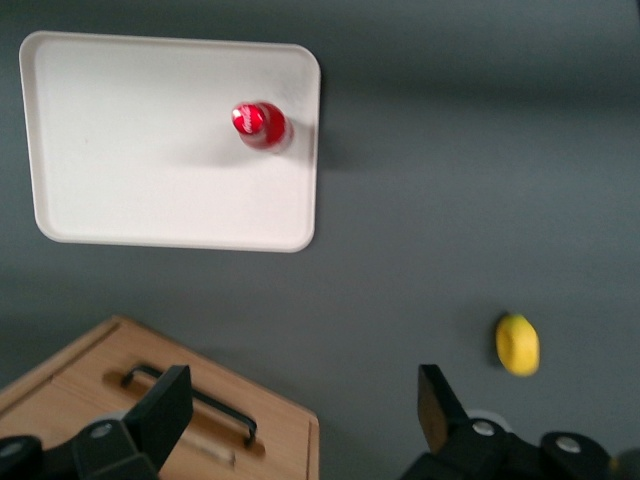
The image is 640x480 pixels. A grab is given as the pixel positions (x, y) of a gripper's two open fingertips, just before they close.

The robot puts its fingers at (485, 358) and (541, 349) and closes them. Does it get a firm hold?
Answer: Yes

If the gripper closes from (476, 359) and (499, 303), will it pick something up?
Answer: No

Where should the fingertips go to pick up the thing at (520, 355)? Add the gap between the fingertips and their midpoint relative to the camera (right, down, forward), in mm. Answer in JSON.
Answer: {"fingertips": [[486, 346], [543, 339]], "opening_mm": 84, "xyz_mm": [276, 149, 556]}

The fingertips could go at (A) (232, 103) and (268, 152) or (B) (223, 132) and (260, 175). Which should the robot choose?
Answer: A

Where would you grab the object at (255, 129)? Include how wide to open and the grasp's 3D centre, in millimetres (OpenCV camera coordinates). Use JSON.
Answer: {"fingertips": [[248, 93], [270, 152]], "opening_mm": 56, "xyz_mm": [-60, -108, 355]}

